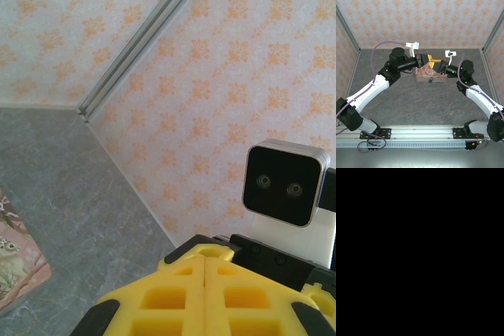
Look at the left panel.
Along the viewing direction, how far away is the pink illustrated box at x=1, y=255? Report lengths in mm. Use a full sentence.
From the lens, the pink illustrated box at x=1, y=255 is about 317 mm away.
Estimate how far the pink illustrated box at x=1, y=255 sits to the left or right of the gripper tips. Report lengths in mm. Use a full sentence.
In the left-right direction, the pink illustrated box at x=1, y=255 is displaced from the claw by 236 mm left.
